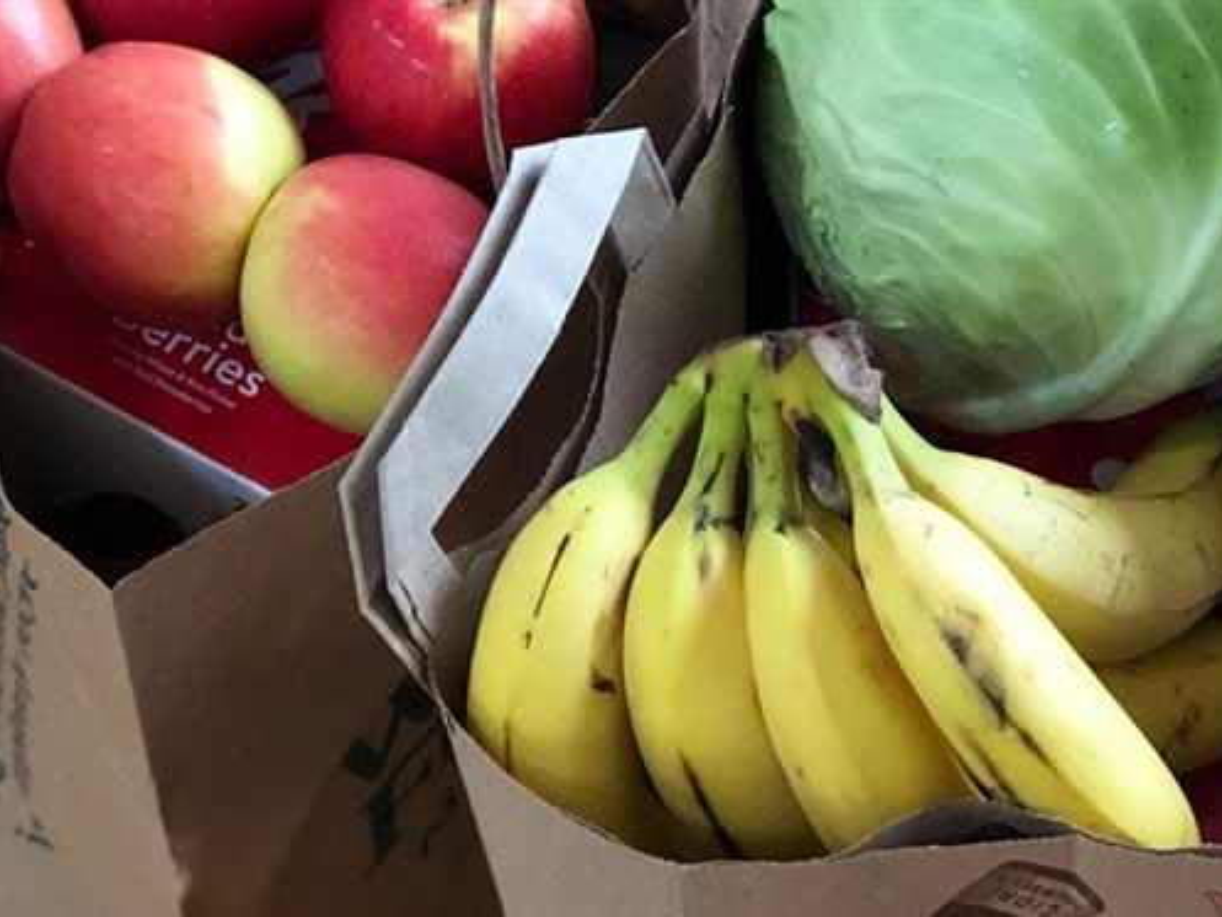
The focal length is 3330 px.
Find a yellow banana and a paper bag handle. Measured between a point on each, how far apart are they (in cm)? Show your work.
Yellow banana: at (711, 655), depth ≈ 76.2 cm
Paper bag handle: at (495, 357), depth ≈ 78.8 cm
Offset in the image plane ≈ 8.5 cm
Depth offset = 78.8 - 76.2 = 2.6 cm
Straight-line distance = √(offset in the image plane² + depth offset²) = √(8.5² + 2.6²) = 8.9 cm
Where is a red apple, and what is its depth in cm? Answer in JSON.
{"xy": [151, 178], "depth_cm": 89.7}
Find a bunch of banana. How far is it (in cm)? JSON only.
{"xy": [871, 623], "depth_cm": 75.5}
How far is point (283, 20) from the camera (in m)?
0.989
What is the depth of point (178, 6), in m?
0.963
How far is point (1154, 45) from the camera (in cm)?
79.4
